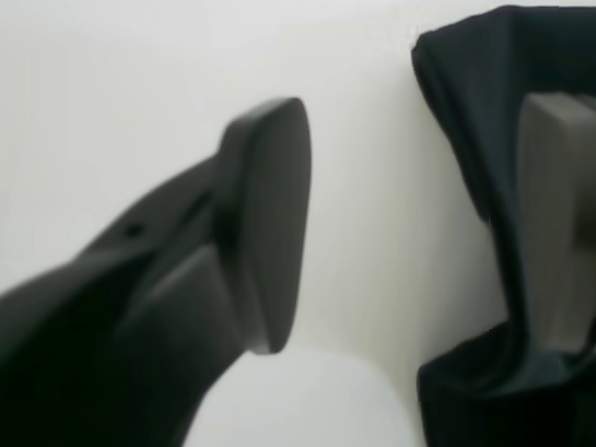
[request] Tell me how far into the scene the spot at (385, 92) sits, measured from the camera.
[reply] 0.156 meters
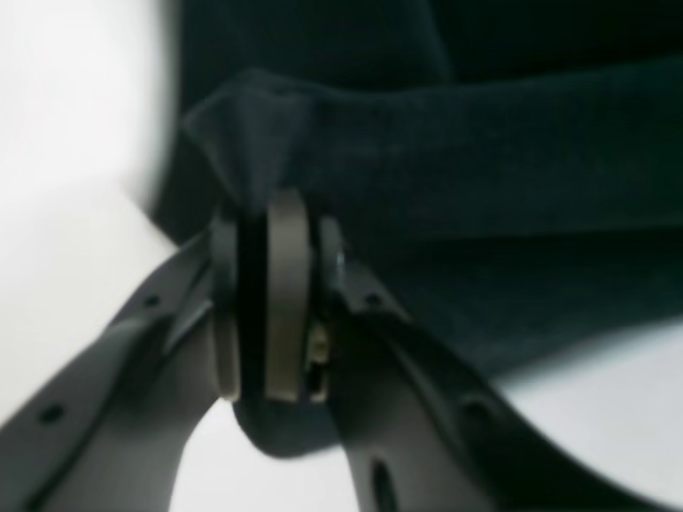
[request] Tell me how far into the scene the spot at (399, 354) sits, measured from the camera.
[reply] 0.074 meters
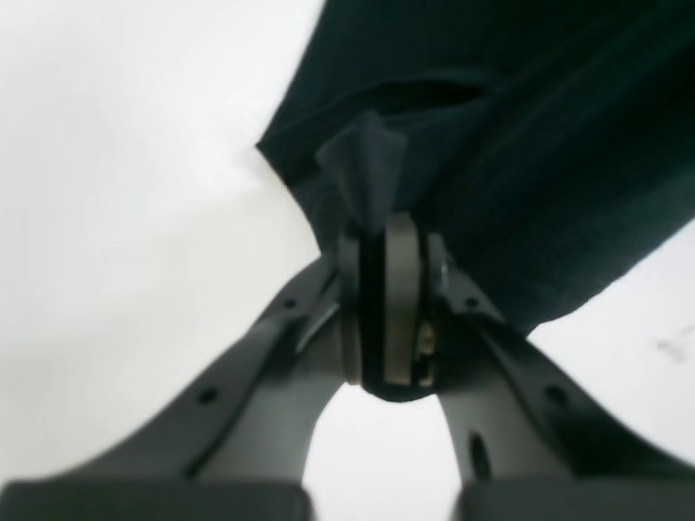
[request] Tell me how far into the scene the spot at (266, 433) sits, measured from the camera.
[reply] 0.067 meters
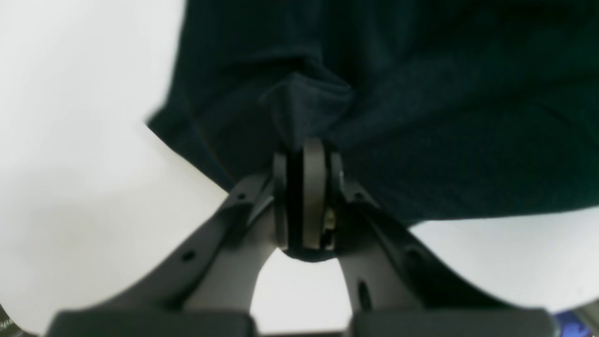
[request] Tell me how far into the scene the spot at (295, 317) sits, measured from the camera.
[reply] 0.187 meters
